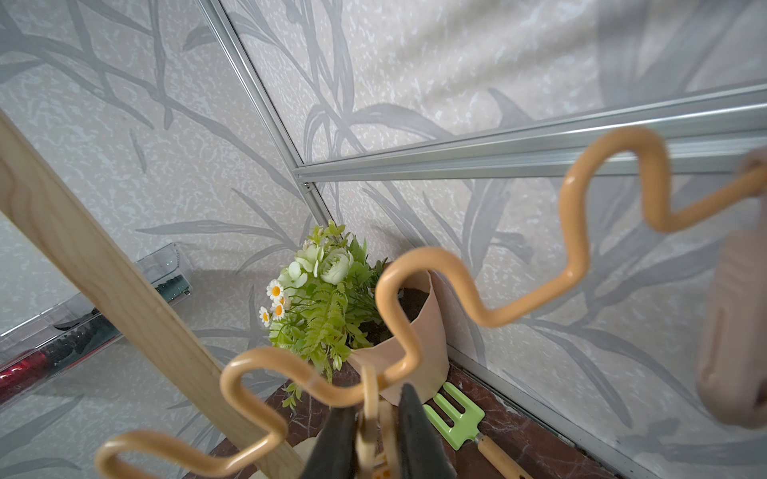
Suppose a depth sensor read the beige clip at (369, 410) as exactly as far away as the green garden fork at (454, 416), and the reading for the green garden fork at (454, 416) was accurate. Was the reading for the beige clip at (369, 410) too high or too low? too high
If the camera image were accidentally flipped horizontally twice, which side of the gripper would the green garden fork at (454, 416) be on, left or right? right
